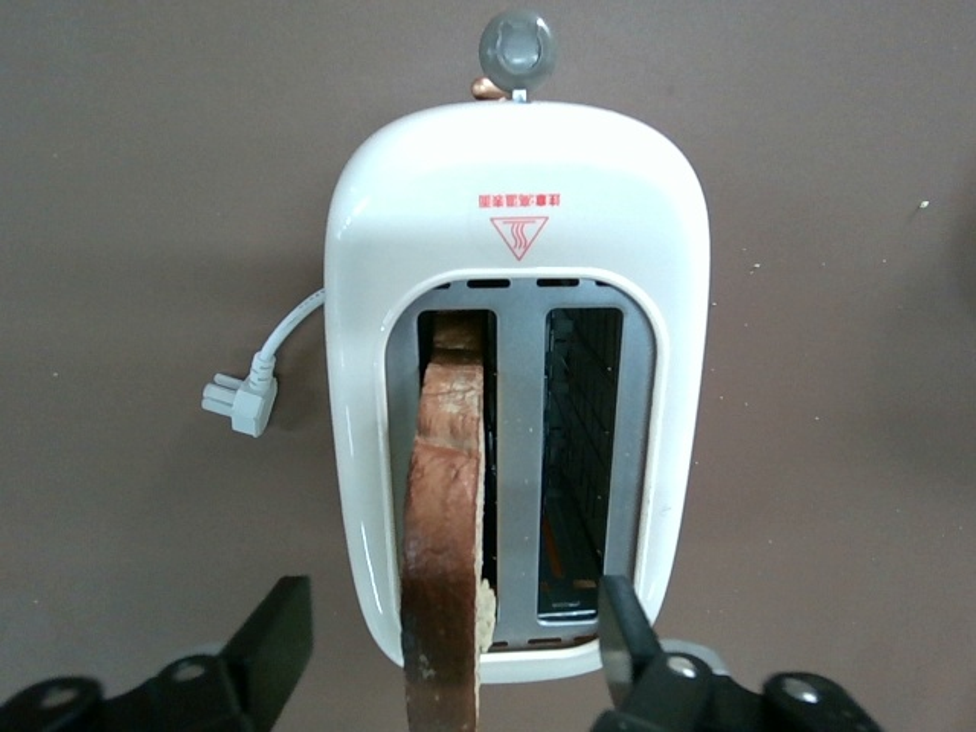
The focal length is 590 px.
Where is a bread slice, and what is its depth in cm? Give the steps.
Pixel: (446, 595)
Opposite edges: (404, 522), (481, 522)
Size in the image = 481 - 404 = 77 px
Physical size ~ 1.9 cm
Distance from the camera = focal length * physical size / size in the image = 590 * 1.9 / 77 = 14.6 cm
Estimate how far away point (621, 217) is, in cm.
17.7
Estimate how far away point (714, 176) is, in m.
0.334
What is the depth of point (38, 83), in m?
0.294
